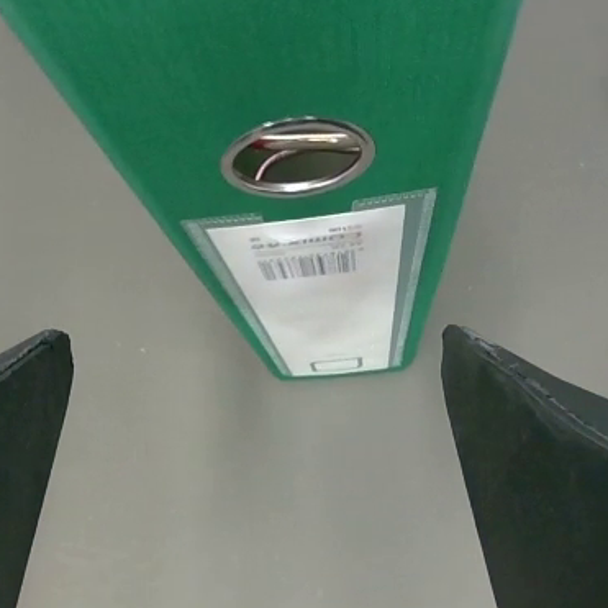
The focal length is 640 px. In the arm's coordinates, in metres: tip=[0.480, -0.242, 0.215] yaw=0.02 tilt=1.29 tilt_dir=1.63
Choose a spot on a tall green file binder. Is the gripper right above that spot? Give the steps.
Tall green file binder: pixel (276, 41)
Spot straight below the gripper: (306, 449)
Offset right in the image ≈ 0.013 m (as if seen from straight overhead; perspective puts the point's pixel left of the landing spot)
Offset up in the image ≈ 0.025 m
Image right, in the arm's axes = (cos(yaw), sin(yaw)) = (cos(0.02), sin(0.02)) = (1.000, 0.020)
Image up, in the arm's axes = (-sin(yaw), cos(yaw)) = (-0.020, 1.000)
Move = offset right × image right + offset up × image up = 0.013 × (1.000, 0.020) + 0.025 × (-0.020, 1.000) = (0.012, 0.025) m
Goal = tip + move = (0.480, -0.242) + (0.012, 0.025) = (0.492, -0.217) m
Distance to move = √(0.012² + 0.025²) = 0.028 m
Lined up (within 0.02 m)? 0.028 ≥ 0.02, so no
